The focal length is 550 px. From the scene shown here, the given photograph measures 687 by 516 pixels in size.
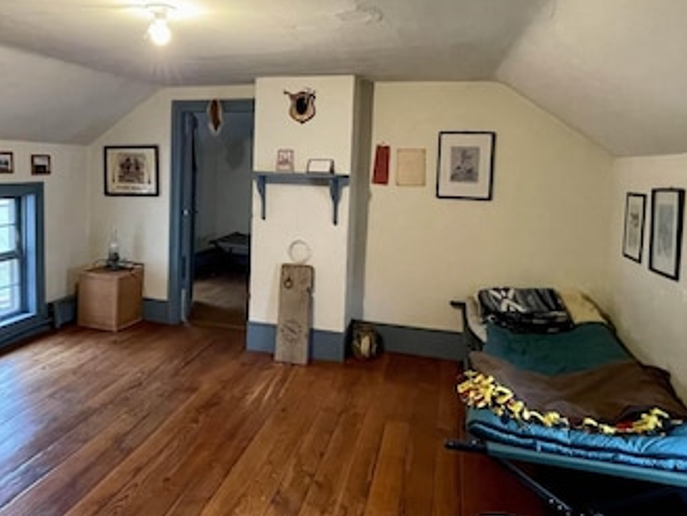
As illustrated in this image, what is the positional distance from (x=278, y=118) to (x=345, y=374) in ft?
6.62

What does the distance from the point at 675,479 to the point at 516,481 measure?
869 mm

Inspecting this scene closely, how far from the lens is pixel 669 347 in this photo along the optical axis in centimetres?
315

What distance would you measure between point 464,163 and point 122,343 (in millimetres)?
3176

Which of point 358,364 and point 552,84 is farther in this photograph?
point 358,364

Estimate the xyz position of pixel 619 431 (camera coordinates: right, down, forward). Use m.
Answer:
(1.08, 0.67, 2.47)

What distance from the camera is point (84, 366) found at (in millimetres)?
4052

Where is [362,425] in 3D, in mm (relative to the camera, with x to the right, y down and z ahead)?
(83, 976, 3490)

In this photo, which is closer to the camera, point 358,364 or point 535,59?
point 535,59

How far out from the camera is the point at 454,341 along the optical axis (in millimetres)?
4681

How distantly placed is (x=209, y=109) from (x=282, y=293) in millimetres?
1696

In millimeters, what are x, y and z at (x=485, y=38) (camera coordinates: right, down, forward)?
(713, -1139, 2832)

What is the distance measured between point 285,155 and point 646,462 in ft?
9.65

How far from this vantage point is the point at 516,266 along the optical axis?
4489 mm

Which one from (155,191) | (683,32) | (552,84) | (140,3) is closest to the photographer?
(683,32)

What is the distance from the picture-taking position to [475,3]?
2.20 metres

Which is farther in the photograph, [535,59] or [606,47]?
[535,59]

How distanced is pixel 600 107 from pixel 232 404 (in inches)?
110

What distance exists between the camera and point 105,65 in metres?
3.59

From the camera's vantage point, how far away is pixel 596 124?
3563 mm

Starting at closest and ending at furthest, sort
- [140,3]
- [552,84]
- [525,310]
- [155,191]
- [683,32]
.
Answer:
[683,32]
[140,3]
[552,84]
[525,310]
[155,191]

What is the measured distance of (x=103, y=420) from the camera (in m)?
3.26

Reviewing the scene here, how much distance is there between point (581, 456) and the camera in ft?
7.95
